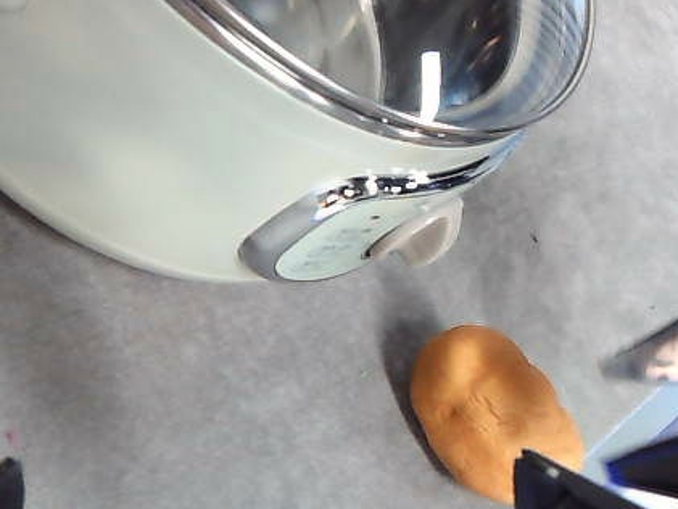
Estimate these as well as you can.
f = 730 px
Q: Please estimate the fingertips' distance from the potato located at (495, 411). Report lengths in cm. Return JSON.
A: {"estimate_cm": 23}
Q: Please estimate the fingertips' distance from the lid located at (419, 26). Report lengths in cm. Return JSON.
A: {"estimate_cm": 27}
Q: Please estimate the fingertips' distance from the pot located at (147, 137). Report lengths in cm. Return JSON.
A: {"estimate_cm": 11}
